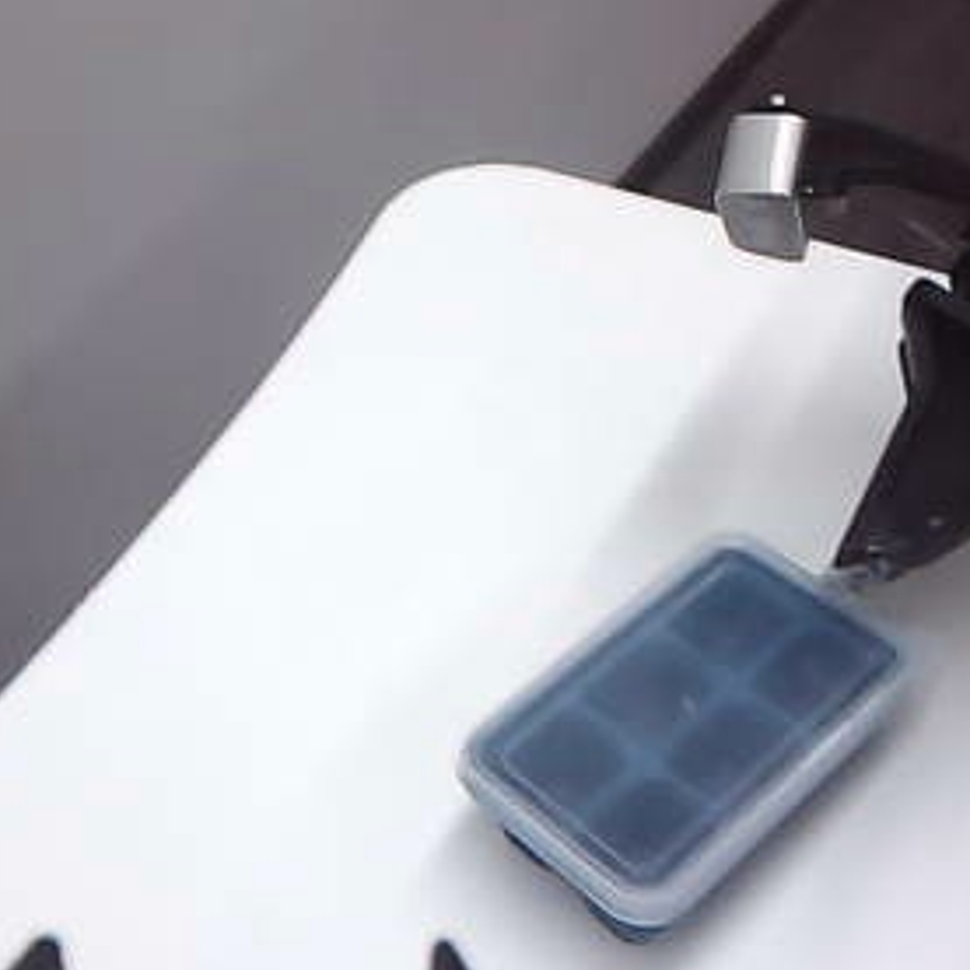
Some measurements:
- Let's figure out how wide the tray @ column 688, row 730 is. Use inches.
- 3 inches
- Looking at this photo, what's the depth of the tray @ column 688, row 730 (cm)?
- 41 centimetres
